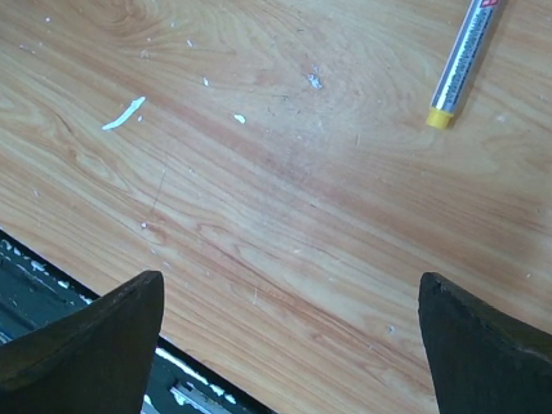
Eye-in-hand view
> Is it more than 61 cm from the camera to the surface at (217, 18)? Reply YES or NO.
NO
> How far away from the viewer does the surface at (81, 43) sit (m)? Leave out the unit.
0.283
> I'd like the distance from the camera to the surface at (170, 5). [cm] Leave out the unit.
25.7
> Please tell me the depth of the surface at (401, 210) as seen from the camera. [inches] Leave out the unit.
9.0
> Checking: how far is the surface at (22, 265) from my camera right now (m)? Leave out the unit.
0.332
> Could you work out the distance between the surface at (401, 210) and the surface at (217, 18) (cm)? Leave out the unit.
12.9
